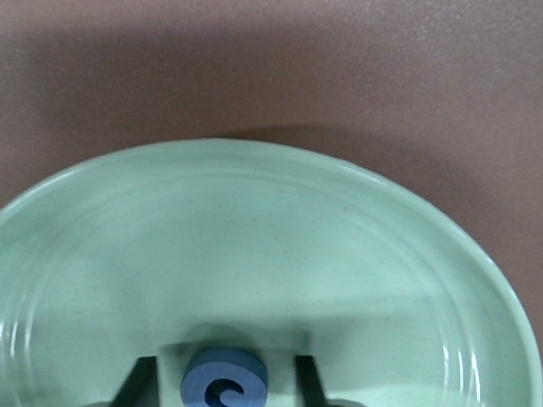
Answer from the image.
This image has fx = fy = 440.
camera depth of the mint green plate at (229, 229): 13.5 centimeters
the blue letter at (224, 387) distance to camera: 15.2 centimeters
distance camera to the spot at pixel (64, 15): 12.2 centimeters
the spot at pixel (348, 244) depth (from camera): 13.5 centimeters
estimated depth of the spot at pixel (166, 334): 14.9 centimeters
